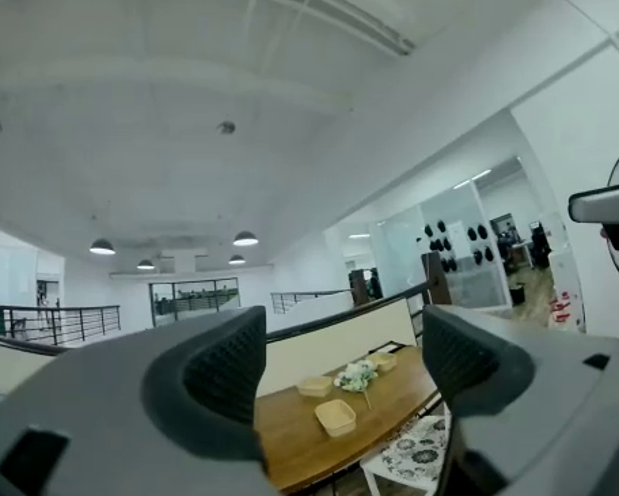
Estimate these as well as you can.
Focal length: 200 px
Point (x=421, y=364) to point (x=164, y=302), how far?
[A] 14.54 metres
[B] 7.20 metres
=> [B]
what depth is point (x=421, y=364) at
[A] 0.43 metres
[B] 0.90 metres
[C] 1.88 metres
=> [B]
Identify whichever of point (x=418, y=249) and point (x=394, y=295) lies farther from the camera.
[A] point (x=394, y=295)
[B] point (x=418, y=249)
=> [B]
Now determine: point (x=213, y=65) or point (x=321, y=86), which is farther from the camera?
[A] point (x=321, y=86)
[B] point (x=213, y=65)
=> [A]
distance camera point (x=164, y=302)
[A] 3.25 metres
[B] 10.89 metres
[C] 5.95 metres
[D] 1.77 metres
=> [C]
